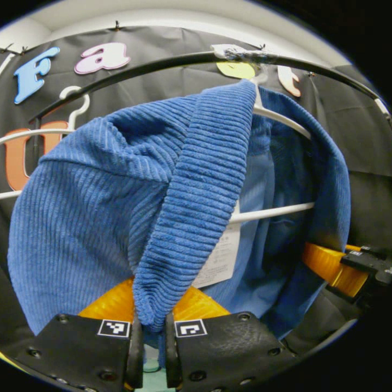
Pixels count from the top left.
depth reading for the blue corduroy jacket at pixel x=90, y=201 (centimeters): 7.8
true distance the blue corduroy jacket at pixel x=90, y=201 to the rail at pixel x=144, y=68 (centimeters): 17.3
further back: the rail at pixel x=144, y=68 or the surface at x=168, y=308: rail at pixel x=144, y=68
